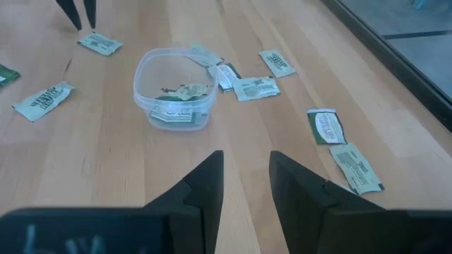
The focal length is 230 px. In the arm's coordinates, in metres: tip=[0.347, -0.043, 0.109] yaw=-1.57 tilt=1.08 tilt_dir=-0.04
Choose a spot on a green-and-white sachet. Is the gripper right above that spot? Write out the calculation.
Green-and-white sachet: at (323, 120)
Spot straight below the gripper: (228, 235)
Offset right in the image: about 0.120 m
Offset up in the image: about 0.135 m
Image right, in the arm's axes = (cos(yaw), sin(yaw)) = (cos(-1.57), sin(-1.57)) = (0.001, -1.000)
Image up, in the arm's axes = (-sin(yaw), cos(yaw)) = (1.000, 0.001)
Move = offset right * image right + offset up * image up = 0.120 * (0.001, -1.000) + 0.135 * (1.000, 0.001) = (0.135, -0.120) m
Goal = tip + move = (0.347, -0.043) + (0.135, -0.120) = (0.482, -0.163) m
Length of the move = sqrt(0.135^2 + (-0.120)^2) = 0.181 m
Lined up (within 0.02 m)? 0.181 >= 0.02, so no
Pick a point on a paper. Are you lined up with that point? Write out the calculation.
Paper: at (363, 180)
Spot straight below the gripper: (228, 235)
Offset right in the image: about 0.143 m
Offset up in the image: about 0.056 m
Image right, in the arm's axes = (cos(yaw), sin(yaw)) = (cos(-1.57), sin(-1.57)) = (0.001, -1.000)
Image up, in the arm's axes = (-sin(yaw), cos(yaw)) = (1.000, 0.001)
Move = offset right * image right + offset up * image up = 0.143 * (0.001, -1.000) + 0.056 * (1.000, 0.001) = (0.056, -0.143) m
Goal = tip + move = (0.347, -0.043) + (0.056, -0.143) = (0.403, -0.186) m
Length of the move = sqrt(0.056^2 + (-0.143)^2) = 0.154 m
Lined up (within 0.02 m)? 0.154 >= 0.02, so no
